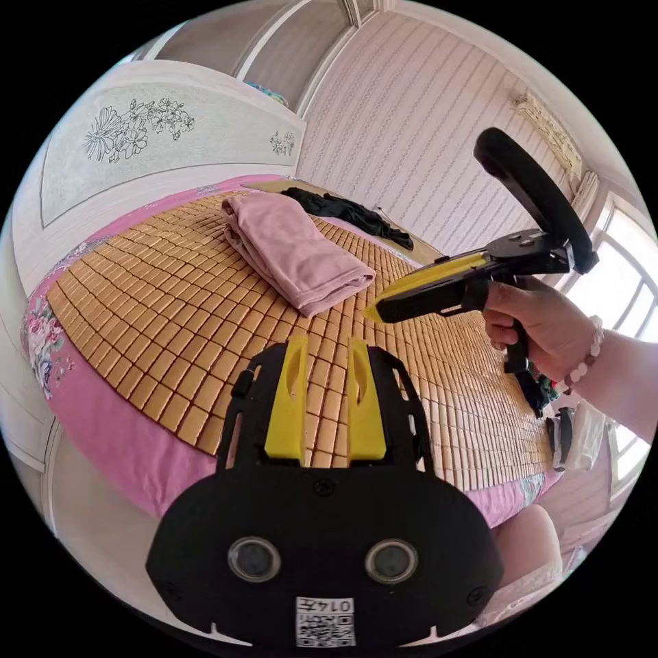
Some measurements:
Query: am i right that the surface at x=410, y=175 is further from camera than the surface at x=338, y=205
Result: yes
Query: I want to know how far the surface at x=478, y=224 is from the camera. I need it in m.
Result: 1.297
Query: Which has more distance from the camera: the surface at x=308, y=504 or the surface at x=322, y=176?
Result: surface at x=322, y=176
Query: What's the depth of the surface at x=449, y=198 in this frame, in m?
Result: 1.227
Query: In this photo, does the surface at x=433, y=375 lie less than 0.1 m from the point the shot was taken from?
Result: no
